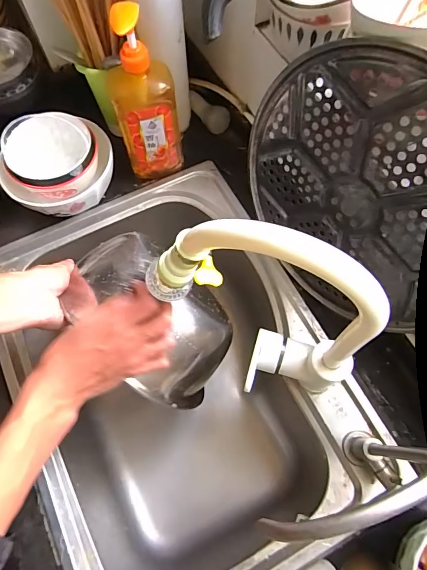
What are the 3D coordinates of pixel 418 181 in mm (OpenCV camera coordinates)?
(199, -100, 368)

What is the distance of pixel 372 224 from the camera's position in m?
0.43

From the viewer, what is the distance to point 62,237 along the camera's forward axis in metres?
0.63

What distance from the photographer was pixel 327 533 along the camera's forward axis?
242 millimetres

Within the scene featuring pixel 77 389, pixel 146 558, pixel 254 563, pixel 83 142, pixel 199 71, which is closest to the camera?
pixel 77 389

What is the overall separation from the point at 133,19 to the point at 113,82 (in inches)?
4.36

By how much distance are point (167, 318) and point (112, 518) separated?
382 mm

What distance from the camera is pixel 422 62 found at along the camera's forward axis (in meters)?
0.32

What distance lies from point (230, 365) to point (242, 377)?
33mm

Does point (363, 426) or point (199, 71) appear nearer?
point (363, 426)

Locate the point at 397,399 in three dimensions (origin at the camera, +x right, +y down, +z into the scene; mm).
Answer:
(254, 157, 525)

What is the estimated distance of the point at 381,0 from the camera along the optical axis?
38.8 cm

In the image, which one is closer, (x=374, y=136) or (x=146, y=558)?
(x=374, y=136)

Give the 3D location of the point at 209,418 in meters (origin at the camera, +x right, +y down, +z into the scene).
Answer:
(-0.008, 0.248, 0.708)

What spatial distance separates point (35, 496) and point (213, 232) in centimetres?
43.0

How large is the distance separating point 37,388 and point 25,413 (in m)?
0.02

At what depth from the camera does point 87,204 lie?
62.3cm

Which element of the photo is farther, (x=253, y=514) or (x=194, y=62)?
(x=194, y=62)

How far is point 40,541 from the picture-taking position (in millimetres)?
461

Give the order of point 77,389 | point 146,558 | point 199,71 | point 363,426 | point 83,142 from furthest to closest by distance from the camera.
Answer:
1. point 199,71
2. point 83,142
3. point 146,558
4. point 363,426
5. point 77,389

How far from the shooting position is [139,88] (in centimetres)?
52.2

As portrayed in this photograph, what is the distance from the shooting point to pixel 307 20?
16.45 inches

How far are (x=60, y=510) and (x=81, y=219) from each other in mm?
420
